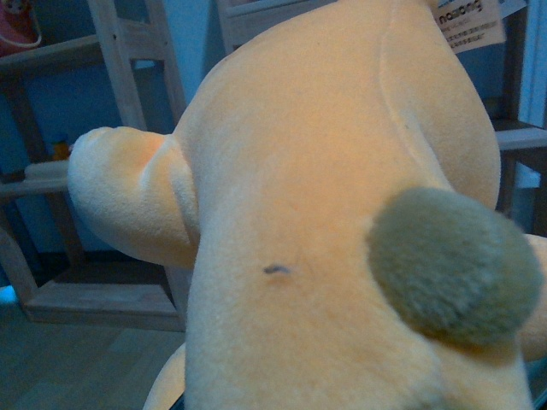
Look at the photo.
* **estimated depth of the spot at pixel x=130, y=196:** 103 mm.
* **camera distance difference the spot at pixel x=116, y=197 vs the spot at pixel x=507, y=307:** 52 mm.
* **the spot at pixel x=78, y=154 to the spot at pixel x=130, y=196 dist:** 25 mm.
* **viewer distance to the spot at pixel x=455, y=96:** 101 mm.
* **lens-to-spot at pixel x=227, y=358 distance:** 63 mm.
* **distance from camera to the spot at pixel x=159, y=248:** 106 mm.
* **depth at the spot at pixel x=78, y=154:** 109 mm.
